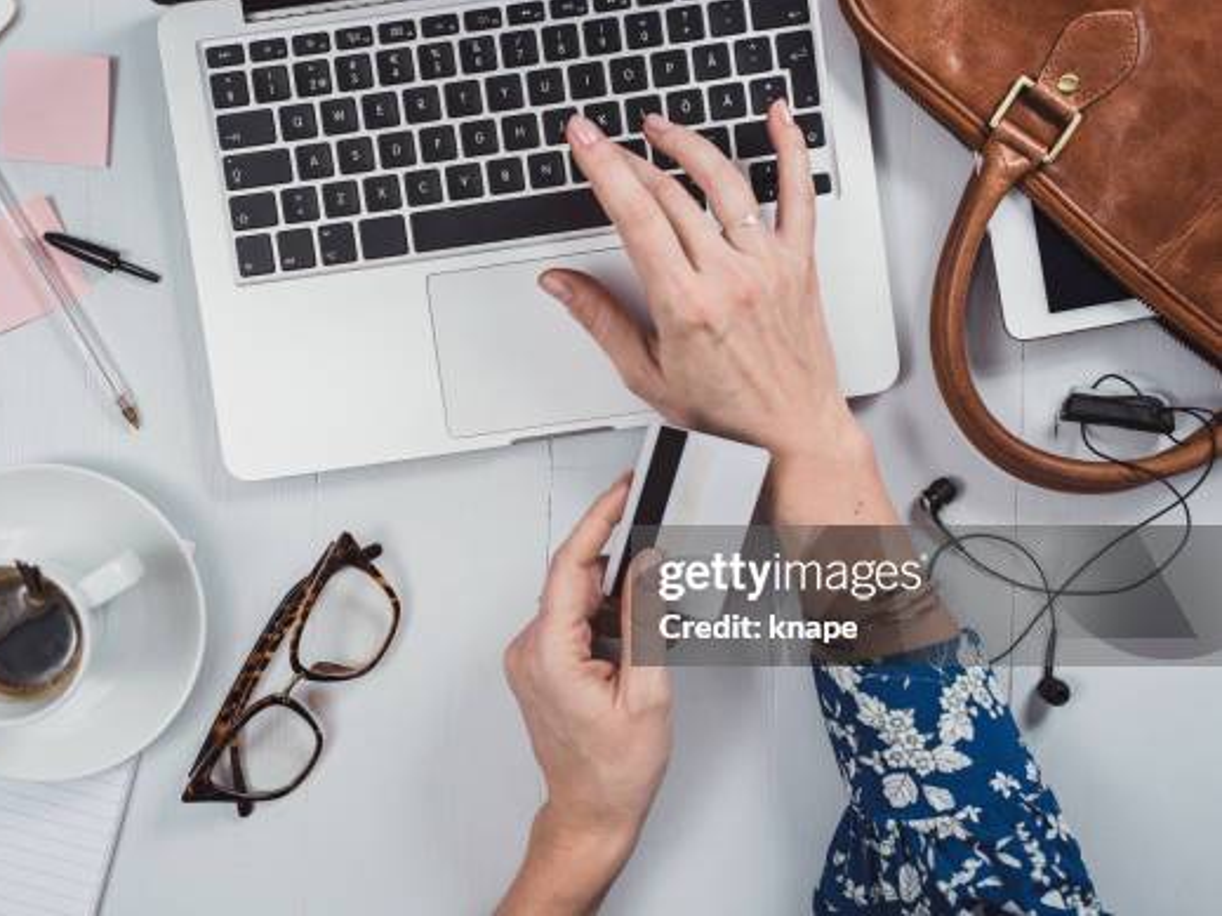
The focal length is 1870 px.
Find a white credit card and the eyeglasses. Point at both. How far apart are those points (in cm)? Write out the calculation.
White credit card: pixel (688, 500), depth ≈ 81.4 cm
Eyeglasses: pixel (316, 653), depth ≈ 89.4 cm
Gap across the image ≈ 18.6 cm
Depth gap = 89.4 − 81.4 = 8.0 cm
Distance = √(gap across the image² + depth gap²) = √(18.6² + 8.0²) = 20.2 cm
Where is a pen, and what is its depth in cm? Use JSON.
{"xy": [57, 286], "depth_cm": 88.3}
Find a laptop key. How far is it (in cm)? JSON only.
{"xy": [507, 220], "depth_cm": 84.8}
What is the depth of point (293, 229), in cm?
84.7
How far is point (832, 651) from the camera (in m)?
0.858
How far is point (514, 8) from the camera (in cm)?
84.4
